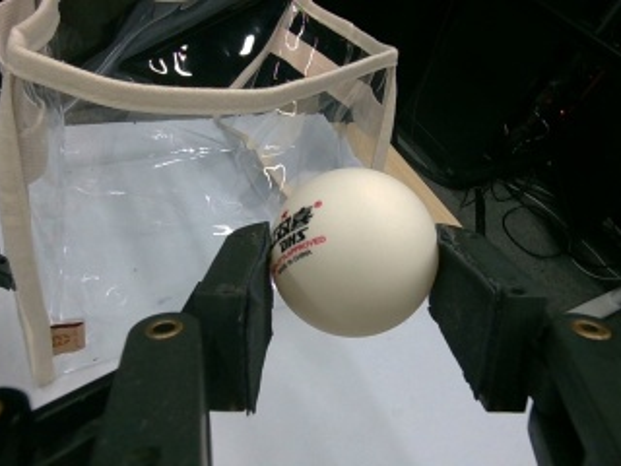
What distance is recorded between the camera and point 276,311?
0.355m

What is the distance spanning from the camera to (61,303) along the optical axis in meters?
0.311

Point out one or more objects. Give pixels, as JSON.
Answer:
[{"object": "white ping-pong ball", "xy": [354, 253]}]

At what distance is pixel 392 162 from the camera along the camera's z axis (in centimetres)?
58.4

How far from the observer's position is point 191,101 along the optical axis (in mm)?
157

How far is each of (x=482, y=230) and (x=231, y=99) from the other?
1508 mm

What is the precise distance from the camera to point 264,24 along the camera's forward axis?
394mm

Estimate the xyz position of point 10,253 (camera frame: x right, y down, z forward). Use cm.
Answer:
(-13.6, 0.9, 19.3)

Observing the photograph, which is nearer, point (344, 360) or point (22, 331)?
point (22, 331)

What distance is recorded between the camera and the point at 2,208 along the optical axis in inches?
7.03

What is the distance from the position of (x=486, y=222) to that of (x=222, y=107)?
1.579m

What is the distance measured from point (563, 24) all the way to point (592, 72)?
0.851 meters

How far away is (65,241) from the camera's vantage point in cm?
34.6

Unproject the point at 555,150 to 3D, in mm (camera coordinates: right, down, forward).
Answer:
(1033, -347, 1747)

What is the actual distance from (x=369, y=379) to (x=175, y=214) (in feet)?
0.745

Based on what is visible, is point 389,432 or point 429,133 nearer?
point 389,432

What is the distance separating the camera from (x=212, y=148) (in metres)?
0.466

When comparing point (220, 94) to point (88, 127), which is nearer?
point (220, 94)
